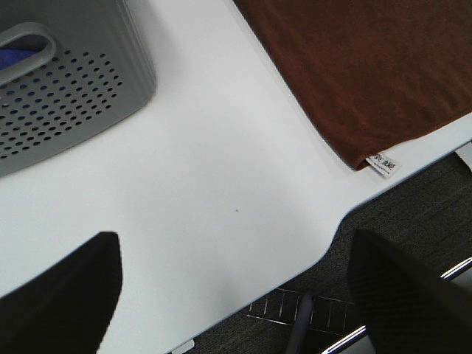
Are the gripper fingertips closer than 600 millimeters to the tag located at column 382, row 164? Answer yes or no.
Yes.

